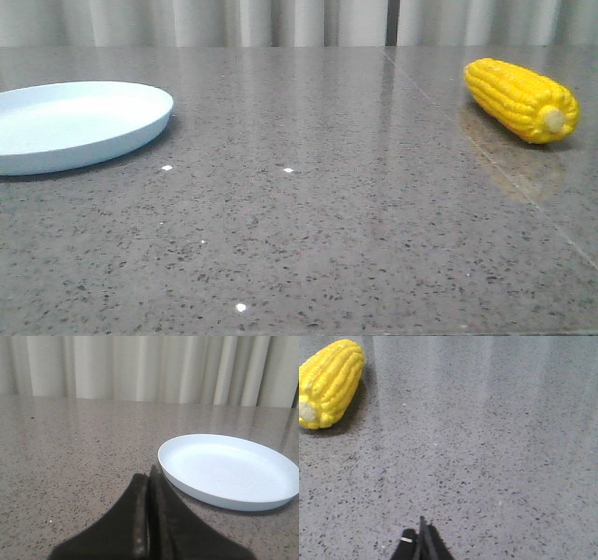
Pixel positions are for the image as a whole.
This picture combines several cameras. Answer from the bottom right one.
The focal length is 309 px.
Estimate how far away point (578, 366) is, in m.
0.40
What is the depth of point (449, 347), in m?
0.47
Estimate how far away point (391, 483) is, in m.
0.21
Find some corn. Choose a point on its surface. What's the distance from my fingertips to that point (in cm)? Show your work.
Where the fingertips would meet: pixel (423, 551), depth ≈ 11.7 cm
Corn: pixel (330, 383), depth ≈ 25.5 cm
Ahead = object depth - fingertip depth = 25.5 - 11.7 = 13.8 cm
Right of the fingertips ≈ -7.3 cm
Down from the fingertips ≈ -10.0 cm
Distance = √(ahead² + right² + down²) = √(13.8² + (-7.3)² + (-10.0)²) = 18.5 cm
